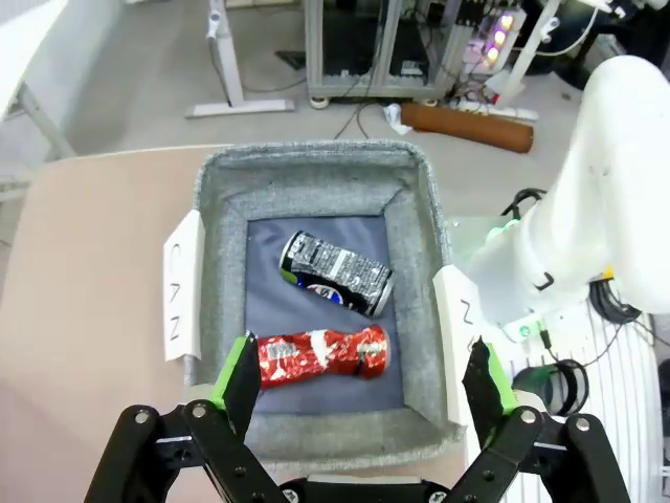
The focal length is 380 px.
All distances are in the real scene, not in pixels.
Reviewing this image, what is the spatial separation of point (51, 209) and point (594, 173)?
2.232 feet

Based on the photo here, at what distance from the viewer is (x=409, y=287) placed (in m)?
0.378

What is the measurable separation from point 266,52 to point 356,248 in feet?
6.047

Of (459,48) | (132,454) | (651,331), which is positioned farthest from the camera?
(459,48)

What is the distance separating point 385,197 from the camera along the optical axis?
41.7 centimetres

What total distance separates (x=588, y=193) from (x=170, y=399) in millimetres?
479

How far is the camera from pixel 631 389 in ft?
1.741

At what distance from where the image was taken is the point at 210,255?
1.151 ft

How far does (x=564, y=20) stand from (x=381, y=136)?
1.034 metres

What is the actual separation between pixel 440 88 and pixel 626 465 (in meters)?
1.622

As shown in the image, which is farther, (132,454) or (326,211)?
(326,211)

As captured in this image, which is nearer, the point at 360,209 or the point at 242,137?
the point at 360,209

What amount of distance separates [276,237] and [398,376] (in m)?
0.198

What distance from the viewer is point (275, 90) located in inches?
65.60

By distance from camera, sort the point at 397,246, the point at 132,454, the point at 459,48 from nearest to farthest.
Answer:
1. the point at 132,454
2. the point at 397,246
3. the point at 459,48

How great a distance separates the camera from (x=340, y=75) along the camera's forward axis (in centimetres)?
155.1

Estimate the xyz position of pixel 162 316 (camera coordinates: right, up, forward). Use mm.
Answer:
(-204, -52, 394)

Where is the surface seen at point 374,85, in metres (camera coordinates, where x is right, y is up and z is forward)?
(0.140, 0.821, 1.535)

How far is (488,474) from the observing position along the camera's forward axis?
2.98 inches

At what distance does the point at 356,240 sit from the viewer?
41.8 centimetres

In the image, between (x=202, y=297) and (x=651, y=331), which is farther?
(x=651, y=331)

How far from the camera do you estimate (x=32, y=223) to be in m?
0.428

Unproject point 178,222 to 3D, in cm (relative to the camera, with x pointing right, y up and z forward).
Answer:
(-20.4, 6.0, 43.7)
